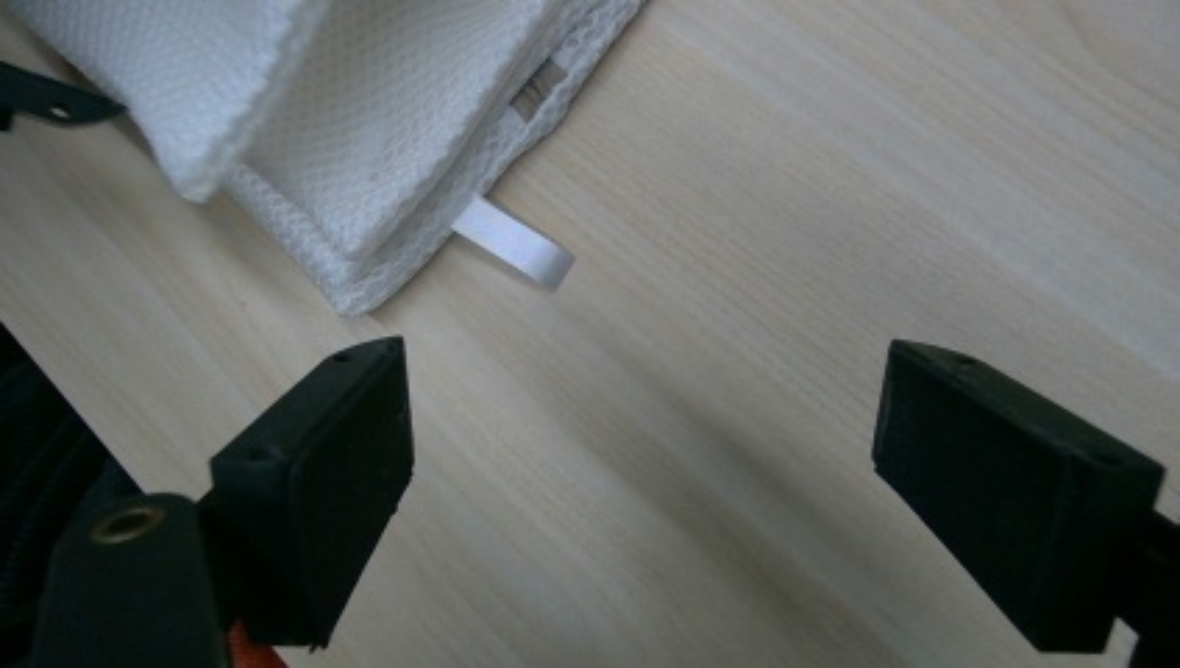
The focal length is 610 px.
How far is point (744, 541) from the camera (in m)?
0.139
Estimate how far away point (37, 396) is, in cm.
21.6
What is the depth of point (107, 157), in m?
0.193
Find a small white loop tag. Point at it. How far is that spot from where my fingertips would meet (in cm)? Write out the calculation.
Where the fingertips would meet: at (636, 369), depth ≈ 11.2 cm
Small white loop tag: at (513, 249), depth ≈ 15.7 cm
Ahead = object depth - fingertip depth = 15.7 - 11.2 = 4.5 cm
Right of the fingertips ≈ -2.8 cm
Down from the fingertips ≈ -2.8 cm
Distance = √(ahead² + right² + down²) = √(4.5² + (-2.8)² + (-2.8)²) = 6.0 cm
